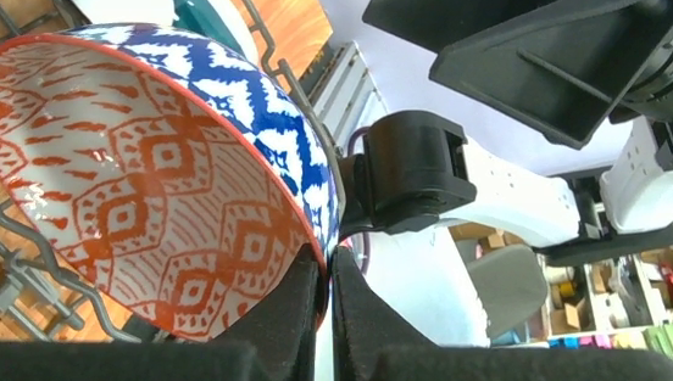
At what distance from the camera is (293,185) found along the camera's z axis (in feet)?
0.391

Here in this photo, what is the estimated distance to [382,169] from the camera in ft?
1.306

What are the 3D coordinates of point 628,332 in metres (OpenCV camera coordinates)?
(2.242, 1.098, 4.063)

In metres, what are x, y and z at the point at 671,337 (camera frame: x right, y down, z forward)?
(2.512, 1.109, 3.968)

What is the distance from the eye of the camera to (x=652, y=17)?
21.0cm

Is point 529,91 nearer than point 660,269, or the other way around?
point 529,91

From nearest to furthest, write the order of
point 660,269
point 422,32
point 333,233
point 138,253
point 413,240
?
1. point 333,233
2. point 138,253
3. point 422,32
4. point 413,240
5. point 660,269

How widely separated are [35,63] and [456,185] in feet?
1.016

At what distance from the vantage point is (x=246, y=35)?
25.0cm

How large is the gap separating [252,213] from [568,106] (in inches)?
5.67

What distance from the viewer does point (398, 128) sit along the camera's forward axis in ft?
1.307

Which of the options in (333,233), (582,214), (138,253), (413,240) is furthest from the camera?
(413,240)

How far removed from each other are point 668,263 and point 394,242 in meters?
4.658

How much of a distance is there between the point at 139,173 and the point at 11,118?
43 millimetres

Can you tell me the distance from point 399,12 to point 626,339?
15.018ft

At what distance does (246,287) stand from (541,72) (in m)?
0.145

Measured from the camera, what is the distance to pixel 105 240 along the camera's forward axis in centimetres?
18.9

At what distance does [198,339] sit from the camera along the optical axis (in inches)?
7.49

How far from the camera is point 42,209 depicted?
6.93 inches

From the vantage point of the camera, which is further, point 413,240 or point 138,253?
point 413,240

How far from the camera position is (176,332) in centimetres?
19.2

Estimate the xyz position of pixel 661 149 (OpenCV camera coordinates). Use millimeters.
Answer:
(227, -29, 370)

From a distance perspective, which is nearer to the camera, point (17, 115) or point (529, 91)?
point (17, 115)
